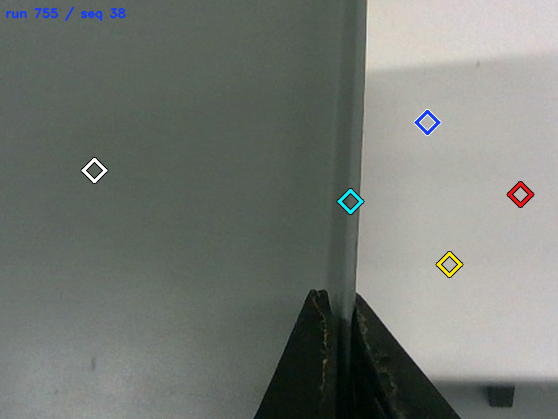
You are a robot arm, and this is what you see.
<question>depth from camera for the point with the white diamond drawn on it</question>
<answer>~139 mm.</answer>
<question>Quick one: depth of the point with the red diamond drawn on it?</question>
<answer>~256 mm.</answer>
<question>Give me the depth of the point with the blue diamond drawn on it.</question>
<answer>~290 mm.</answer>
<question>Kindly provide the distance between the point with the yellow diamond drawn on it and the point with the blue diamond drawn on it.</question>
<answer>~86 mm.</answer>
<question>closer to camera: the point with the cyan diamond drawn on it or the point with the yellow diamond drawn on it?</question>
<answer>The point with the cyan diamond drawn on it.</answer>
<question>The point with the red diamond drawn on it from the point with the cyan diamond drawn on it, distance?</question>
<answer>~175 mm.</answer>
